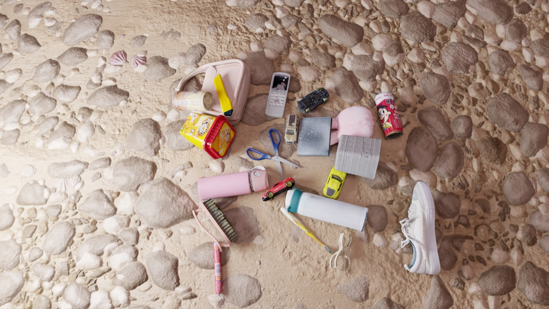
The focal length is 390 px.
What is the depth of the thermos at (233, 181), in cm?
113.1
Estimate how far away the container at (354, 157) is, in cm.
110.0
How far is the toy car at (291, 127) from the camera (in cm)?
118.0
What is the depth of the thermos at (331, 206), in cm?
108.4
